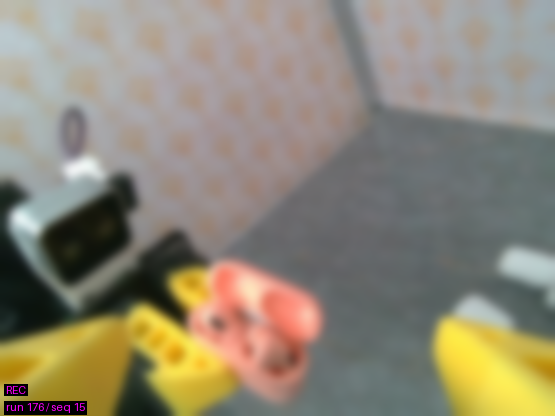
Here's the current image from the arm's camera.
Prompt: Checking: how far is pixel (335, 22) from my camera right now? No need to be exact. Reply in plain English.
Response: The picture puts pixel (335, 22) at a depth of 786 millimeters.

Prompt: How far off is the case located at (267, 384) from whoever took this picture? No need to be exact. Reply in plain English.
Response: The case located at (267, 384) lies at roughly 145 millimeters from the camera.

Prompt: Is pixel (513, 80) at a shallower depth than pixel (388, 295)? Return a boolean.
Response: false

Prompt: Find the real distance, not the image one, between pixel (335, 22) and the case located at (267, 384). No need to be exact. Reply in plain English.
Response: Measured point to point, pixel (335, 22) and the case located at (267, 384) are 826 millimeters apart.

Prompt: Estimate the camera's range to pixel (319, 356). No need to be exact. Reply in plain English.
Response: Along the camera's viewing axis, pixel (319, 356) is 471 millimeters out.

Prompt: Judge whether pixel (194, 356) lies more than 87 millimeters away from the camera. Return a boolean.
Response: true

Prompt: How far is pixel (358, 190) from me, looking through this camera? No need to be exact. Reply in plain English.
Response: Pixel (358, 190) appears at a camera distance of 680 millimeters.

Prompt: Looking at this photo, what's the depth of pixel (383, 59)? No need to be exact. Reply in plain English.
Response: The distance from the camera to pixel (383, 59) is 799 millimeters.

